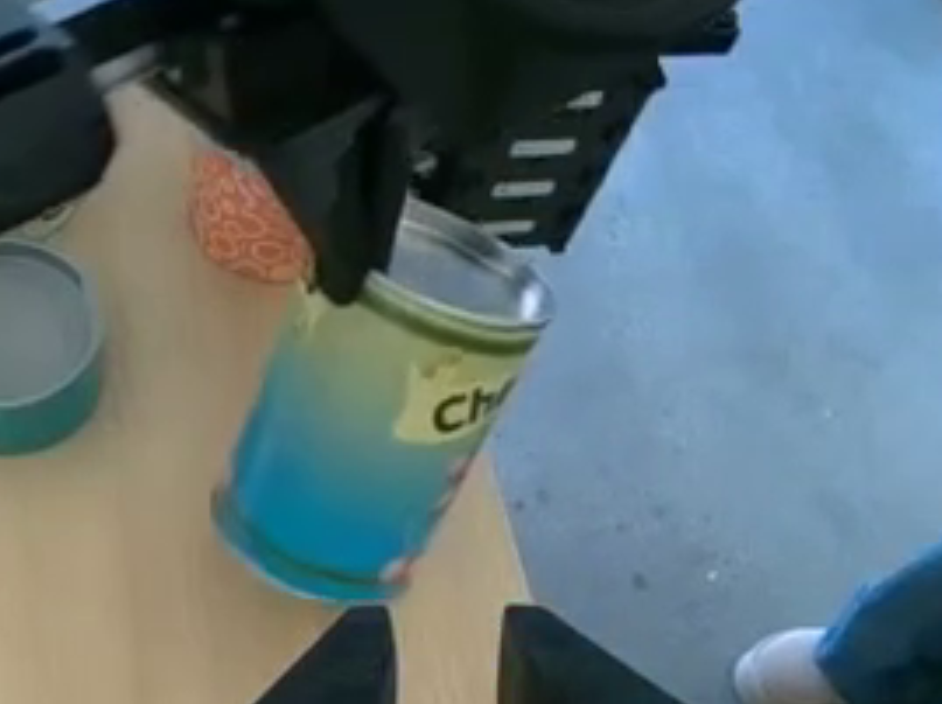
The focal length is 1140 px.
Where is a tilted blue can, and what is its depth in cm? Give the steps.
Position in the image: (376, 446)
Edge pixels: (274, 580), (473, 225)
Size in the image = sqrt((473 - 274)**2 + (580 - 225)**2) = 407 px
Actual size ~ 11.9 cm
Depth = focal length * actual size / size in the image = 1140 * 11.9 / 407 = 33.3 cm
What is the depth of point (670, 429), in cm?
148.1
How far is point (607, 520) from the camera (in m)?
1.400
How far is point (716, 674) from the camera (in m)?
1.327
